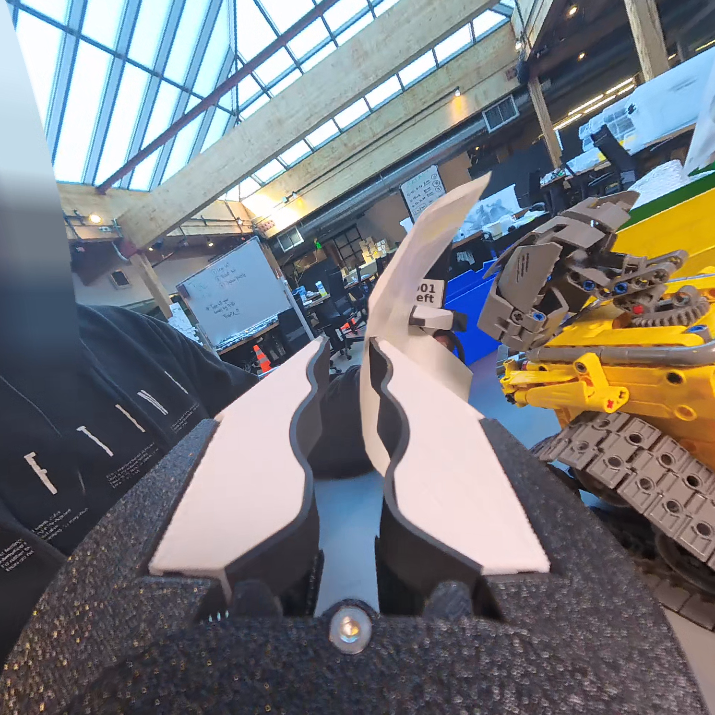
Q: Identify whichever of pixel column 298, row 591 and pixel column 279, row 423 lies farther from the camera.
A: Pixel column 298, row 591
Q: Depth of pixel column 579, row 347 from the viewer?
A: About 19.1 centimetres
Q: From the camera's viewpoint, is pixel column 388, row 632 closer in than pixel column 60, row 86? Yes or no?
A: Yes
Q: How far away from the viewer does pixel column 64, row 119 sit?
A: About 498.3 centimetres
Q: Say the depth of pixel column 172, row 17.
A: About 512.6 centimetres
